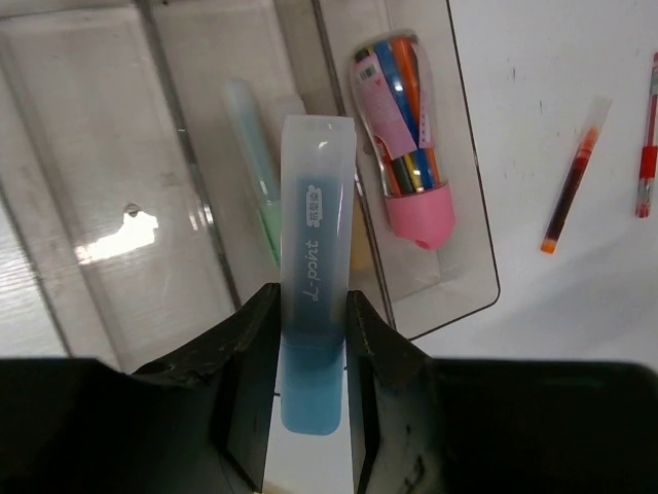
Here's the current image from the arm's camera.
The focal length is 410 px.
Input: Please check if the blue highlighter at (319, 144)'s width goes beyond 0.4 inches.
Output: Yes.
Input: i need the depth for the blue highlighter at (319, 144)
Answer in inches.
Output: 4.9 inches.
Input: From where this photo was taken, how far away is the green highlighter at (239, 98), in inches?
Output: 9.7 inches.
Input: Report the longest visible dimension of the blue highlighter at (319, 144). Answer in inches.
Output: 4.5 inches.
